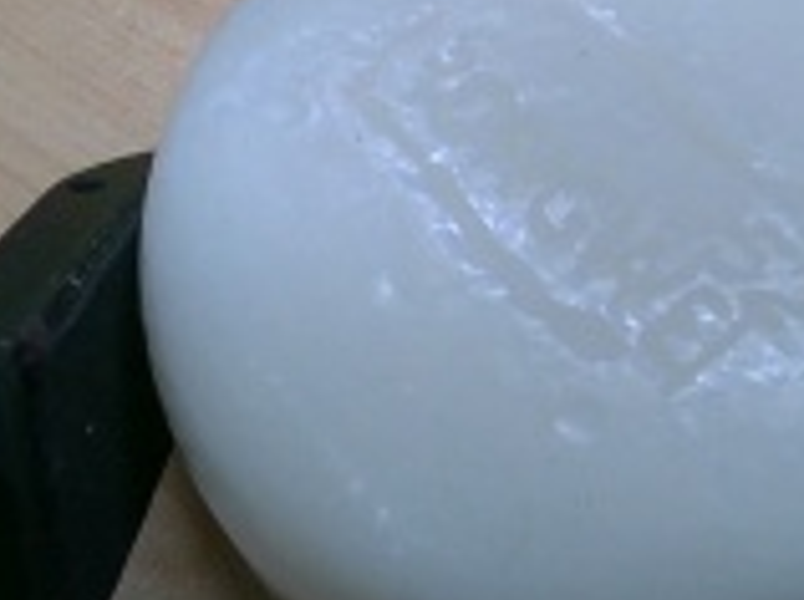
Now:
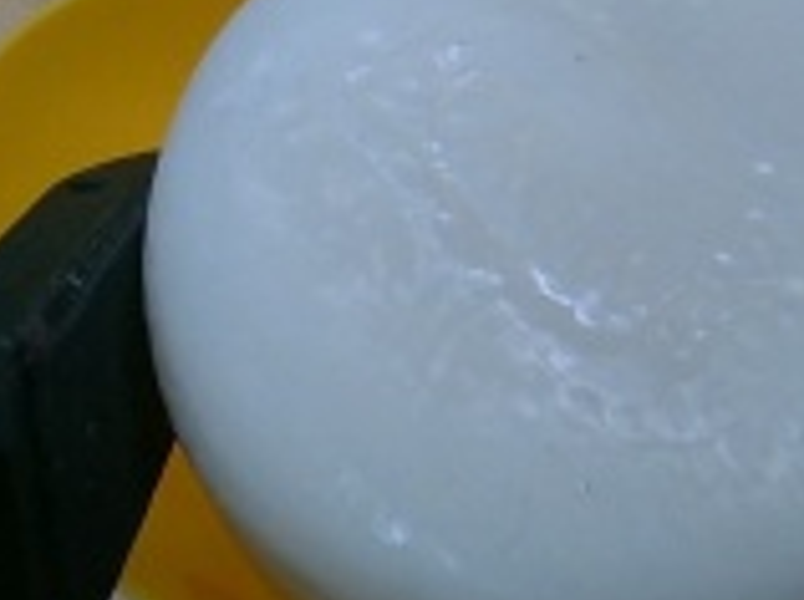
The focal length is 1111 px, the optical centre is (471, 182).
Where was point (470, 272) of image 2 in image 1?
moved
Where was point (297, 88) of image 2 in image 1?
moved
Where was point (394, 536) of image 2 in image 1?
moved
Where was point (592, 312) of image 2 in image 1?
moved
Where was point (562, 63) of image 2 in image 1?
moved
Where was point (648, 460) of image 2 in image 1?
moved
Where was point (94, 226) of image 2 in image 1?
on the gripper
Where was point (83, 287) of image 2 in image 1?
on the gripper
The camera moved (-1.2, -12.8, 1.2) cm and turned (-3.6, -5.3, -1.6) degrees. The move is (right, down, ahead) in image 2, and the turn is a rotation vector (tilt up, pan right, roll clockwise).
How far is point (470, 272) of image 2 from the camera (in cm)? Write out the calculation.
In image 1: it moved, so can't triangulate
Depth by eye ≈ 7.1 cm
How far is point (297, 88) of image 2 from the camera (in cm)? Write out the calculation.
In image 1: it moved, so can't triangulate
Depth by eye ≈ 7.7 cm
